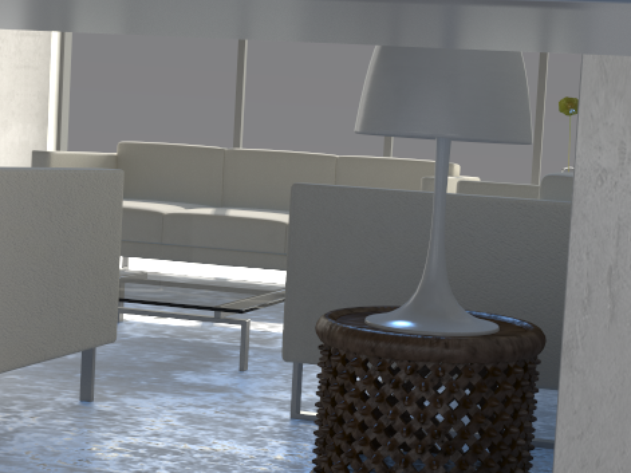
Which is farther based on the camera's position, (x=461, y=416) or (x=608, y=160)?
(x=461, y=416)

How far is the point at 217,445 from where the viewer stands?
8.89 feet

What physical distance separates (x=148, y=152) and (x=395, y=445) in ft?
13.1

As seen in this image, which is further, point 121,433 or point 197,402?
point 197,402

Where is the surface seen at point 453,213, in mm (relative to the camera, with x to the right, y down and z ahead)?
(325, -54, 2780)

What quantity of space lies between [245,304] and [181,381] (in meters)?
0.36

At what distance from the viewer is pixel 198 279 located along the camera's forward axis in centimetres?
429

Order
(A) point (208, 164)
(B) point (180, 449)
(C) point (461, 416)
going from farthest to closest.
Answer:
(A) point (208, 164), (B) point (180, 449), (C) point (461, 416)

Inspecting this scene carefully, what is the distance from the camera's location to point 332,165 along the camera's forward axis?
5.63m

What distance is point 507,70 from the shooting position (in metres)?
2.18

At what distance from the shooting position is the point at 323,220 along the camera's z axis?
2.89 metres

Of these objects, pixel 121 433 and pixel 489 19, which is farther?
pixel 121 433

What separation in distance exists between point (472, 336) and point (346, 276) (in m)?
0.71

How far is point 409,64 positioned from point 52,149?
6368mm

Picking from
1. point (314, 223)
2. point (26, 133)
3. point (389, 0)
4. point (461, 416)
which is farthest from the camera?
point (26, 133)

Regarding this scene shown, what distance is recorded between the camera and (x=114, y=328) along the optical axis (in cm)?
308

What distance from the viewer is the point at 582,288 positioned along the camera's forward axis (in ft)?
5.25

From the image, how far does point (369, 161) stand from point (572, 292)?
157 inches

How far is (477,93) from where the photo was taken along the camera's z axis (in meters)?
2.14

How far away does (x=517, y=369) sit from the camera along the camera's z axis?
2184 millimetres

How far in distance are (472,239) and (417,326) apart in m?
0.59

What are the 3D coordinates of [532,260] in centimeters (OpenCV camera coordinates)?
(50, 6, 272)

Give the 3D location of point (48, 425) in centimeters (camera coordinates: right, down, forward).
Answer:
(-61, 44, 284)
